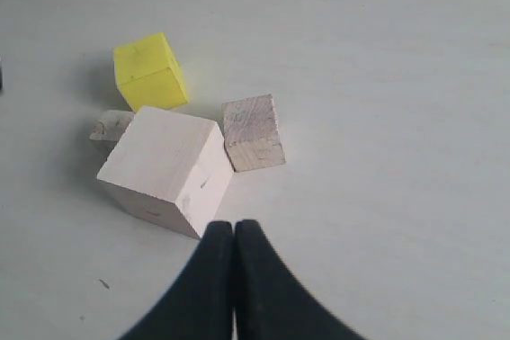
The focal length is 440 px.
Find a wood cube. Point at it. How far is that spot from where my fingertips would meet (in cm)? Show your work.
Where the fingertips would meet: at (233, 253), depth ≈ 12.0 cm
Wood cube: at (168, 170), depth ≈ 36.0 cm
Ahead = object depth − fingertip depth = 36.0 − 12.0 = 24.0 cm
Right of the fingertips ≈ -5.0 cm
Down from the fingertips ≈ 0.0 cm
Total distance = √(ahead² + right² + down²) = √(24.0² + (-5.0)² + 0.0²) = 24.5 cm
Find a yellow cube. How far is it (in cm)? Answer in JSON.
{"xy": [148, 71], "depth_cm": 45.9}
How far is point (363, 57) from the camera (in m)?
0.48
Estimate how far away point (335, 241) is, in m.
0.38
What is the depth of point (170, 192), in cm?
34.9
